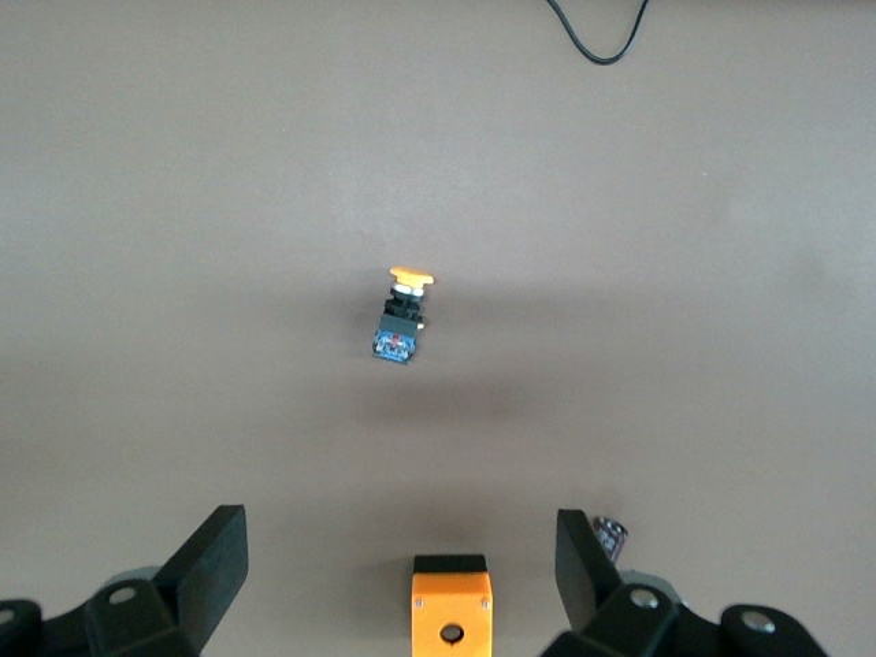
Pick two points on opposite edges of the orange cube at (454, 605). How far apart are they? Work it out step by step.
True size ≈ 7.3 cm
Endpoints: (411, 605), (493, 605)
Size in the image = 493 − 411 = 82 px
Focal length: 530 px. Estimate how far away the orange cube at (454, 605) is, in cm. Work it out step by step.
Depth = focal length × true size ÷ size in the image = 530 × 7.3 ÷ 82 = 47.2 cm
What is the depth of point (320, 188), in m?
0.46
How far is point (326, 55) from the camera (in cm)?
44.6
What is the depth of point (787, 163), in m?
0.47
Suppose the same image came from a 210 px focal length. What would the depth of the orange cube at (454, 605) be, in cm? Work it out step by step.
Depth = focal length × true size ÷ size in the image = 210 × 7.3 ÷ 82 = 18.7 cm
